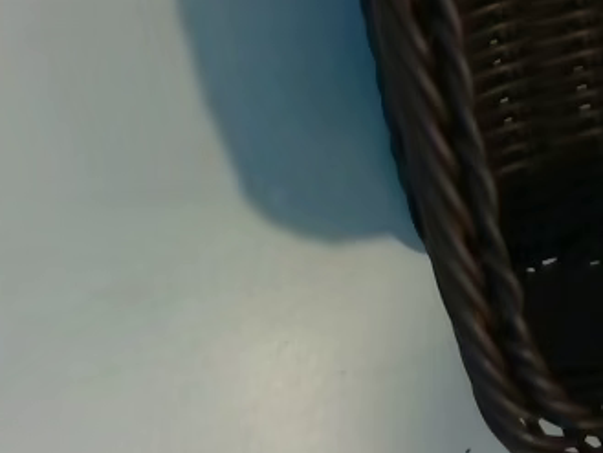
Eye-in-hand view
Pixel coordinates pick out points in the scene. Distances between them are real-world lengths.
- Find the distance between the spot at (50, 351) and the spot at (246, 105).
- 9 centimeters
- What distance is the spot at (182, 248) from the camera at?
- 28 centimeters
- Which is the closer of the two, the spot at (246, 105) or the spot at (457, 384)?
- the spot at (246, 105)
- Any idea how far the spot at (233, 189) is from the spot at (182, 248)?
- 2 centimeters
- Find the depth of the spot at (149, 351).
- 29 centimeters
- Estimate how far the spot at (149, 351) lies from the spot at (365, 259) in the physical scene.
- 7 centimeters
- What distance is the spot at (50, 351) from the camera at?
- 28 centimeters
